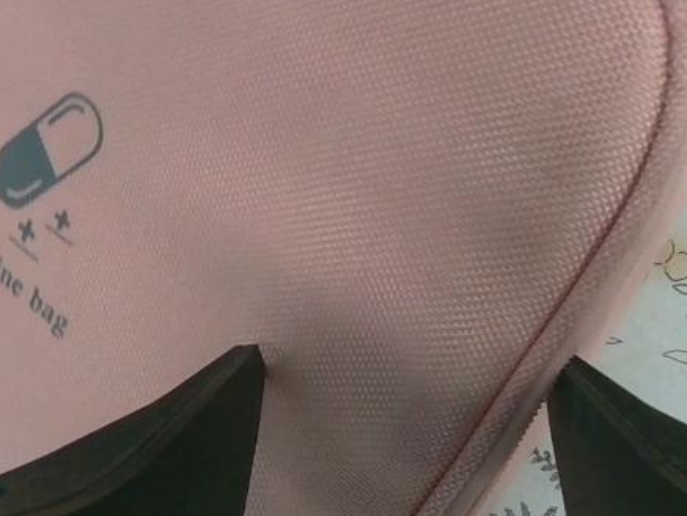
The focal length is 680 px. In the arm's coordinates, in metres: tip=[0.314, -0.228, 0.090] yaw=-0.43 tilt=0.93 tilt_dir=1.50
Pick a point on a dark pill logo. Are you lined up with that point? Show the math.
Dark pill logo: at (54, 145)
Spot straight below the gripper: (407, 363)
Offset right in the picture ≈ -0.098 m
Offset up in the picture ≈ 0.053 m
Picture right, in the arm's axes = (cos(yaw), sin(yaw)) = (cos(-0.43), sin(-0.43)) = (0.909, -0.417)
Picture up, in the arm's axes = (-sin(yaw), cos(yaw)) = (0.417, 0.909)
Move = offset right * picture right + offset up * picture up = -0.098 * (0.909, -0.417) + 0.053 * (0.417, 0.909) = (-0.067, 0.089) m
Target = tip + move = (0.314, -0.228) + (-0.067, 0.089) = (0.247, -0.139) m
Length of the move = sqrt((-0.067)^2 + 0.089^2) = 0.111 m
Lined up (within 0.02 m)? 0.111 >= 0.02, so no
